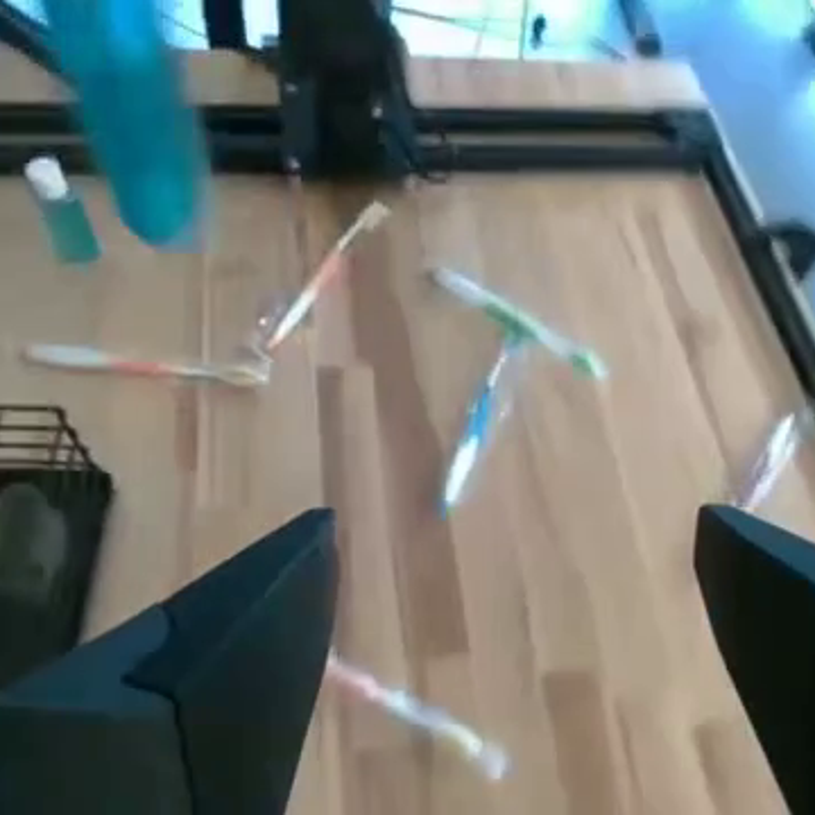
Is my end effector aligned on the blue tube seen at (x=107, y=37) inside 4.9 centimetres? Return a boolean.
False
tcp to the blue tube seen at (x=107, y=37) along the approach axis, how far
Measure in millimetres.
Around 48 millimetres.
